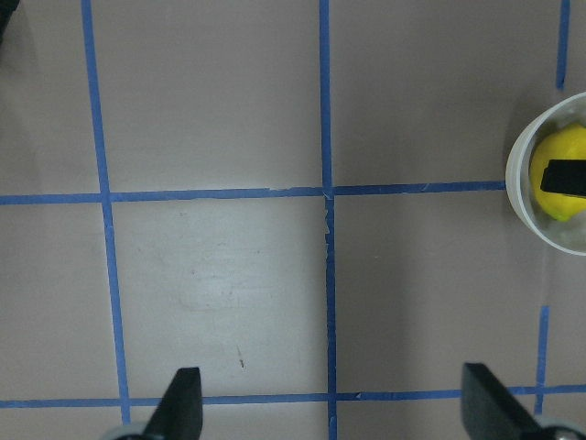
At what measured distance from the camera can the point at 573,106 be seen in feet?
1.331

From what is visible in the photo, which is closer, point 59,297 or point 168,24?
point 168,24

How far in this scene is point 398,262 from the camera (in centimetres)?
46.6

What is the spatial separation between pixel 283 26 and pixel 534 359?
459 mm

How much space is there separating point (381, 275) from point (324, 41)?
0.253m

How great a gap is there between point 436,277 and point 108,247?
1.184 feet

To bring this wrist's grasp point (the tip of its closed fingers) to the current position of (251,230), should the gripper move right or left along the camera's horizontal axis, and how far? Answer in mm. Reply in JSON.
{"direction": "left", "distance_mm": 60}

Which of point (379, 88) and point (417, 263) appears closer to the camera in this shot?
point (379, 88)

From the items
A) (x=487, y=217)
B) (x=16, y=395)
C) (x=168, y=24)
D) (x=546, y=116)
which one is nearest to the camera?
(x=546, y=116)

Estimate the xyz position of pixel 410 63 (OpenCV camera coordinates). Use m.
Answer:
(0.118, -0.162, 0.435)

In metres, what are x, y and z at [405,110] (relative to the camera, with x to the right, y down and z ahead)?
(0.114, -0.116, 0.442)

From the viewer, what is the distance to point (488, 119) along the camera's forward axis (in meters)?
0.444

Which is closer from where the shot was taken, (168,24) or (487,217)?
(168,24)

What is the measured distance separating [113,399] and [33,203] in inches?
9.41

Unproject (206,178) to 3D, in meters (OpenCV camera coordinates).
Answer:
(-0.095, -0.046, 0.452)

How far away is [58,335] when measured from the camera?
479 mm

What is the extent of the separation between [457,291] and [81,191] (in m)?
0.423

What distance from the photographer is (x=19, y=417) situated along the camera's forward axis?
49.4 centimetres

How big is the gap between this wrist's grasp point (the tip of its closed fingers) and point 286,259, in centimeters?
30.7

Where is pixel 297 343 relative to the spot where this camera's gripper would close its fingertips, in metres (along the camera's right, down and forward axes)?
(-0.011, 0.080, 0.320)

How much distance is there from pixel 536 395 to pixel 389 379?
0.172 metres

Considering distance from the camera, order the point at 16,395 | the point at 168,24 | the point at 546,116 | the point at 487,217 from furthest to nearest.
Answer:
1. the point at 16,395
2. the point at 487,217
3. the point at 168,24
4. the point at 546,116

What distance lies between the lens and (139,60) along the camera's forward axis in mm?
434

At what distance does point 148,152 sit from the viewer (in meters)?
0.448

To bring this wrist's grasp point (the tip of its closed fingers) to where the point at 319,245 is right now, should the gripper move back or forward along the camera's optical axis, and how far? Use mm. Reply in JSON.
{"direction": "forward", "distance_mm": 303}

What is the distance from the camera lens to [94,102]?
1.442ft

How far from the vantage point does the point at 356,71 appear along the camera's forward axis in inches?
17.15
